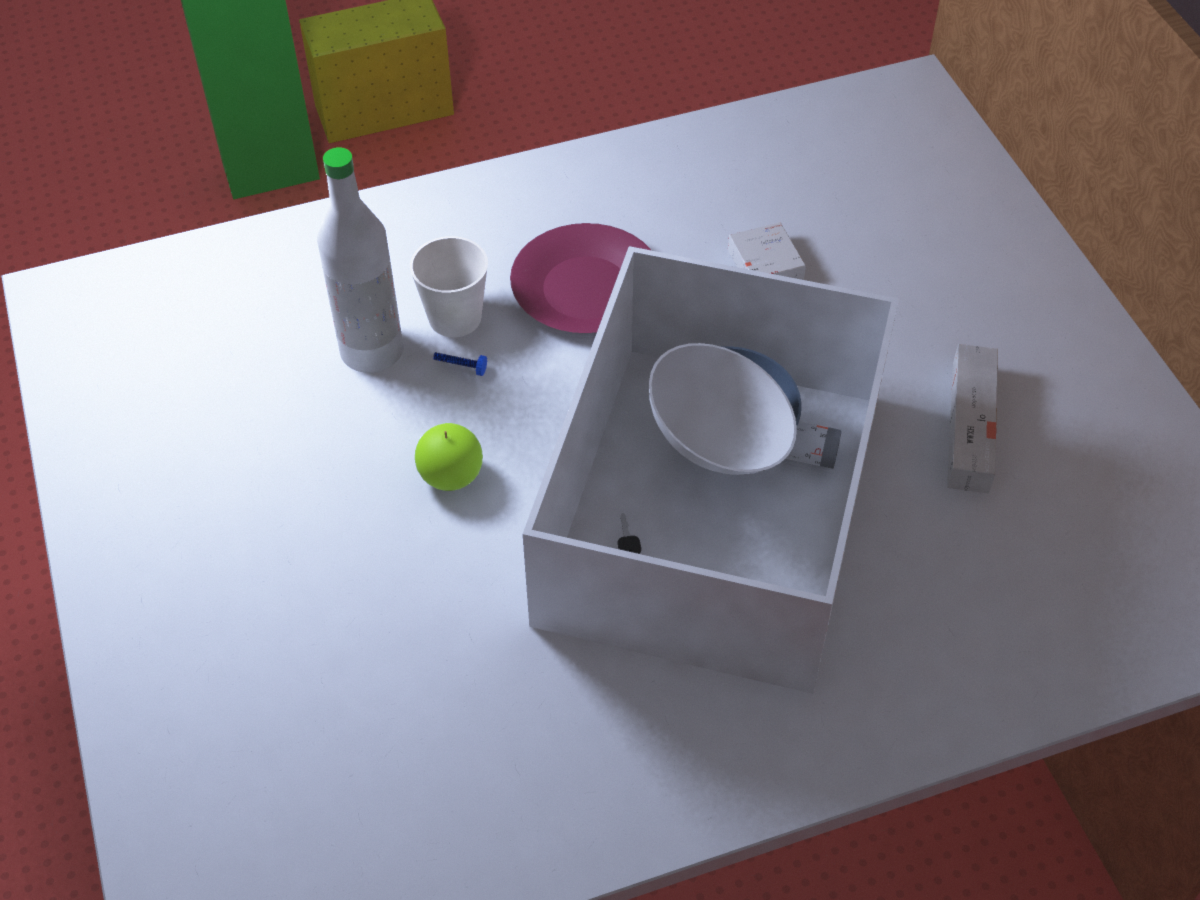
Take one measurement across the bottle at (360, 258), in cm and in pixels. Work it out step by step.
Actual size ≈ 7.4 cm
Opposite edges: (322, 265), (389, 254)
Size in the image = √((389 − 322)² + (265 − 254)²) = 68 px
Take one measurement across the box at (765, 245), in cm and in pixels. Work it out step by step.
Actual size ≈ 8.5 cm
Opposite edges: (729, 239), (797, 252)
Size in the image = √((797 − 729)² + (252 − 239)²) = 69 px
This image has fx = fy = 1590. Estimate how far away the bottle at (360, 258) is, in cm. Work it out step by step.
Distance from the camera = focal length × actual size / size in the image = 1590 × 7.4 / 68 = 173.0 cm
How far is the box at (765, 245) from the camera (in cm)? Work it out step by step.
Distance from the camera = focal length × actual size / size in the image = 1590 × 8.5 / 69 = 195.9 cm
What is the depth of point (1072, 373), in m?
1.86
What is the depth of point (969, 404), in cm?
178.5
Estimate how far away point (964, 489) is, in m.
1.76
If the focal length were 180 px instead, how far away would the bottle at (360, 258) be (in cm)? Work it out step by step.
Distance from the camera = focal length × actual size / size in the image = 180 × 7.4 / 68 = 19.6 cm
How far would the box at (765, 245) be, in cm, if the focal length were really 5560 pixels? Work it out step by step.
Distance from the camera = focal length × actual size / size in the image = 5560 × 8.5 / 69 = 684.9 cm
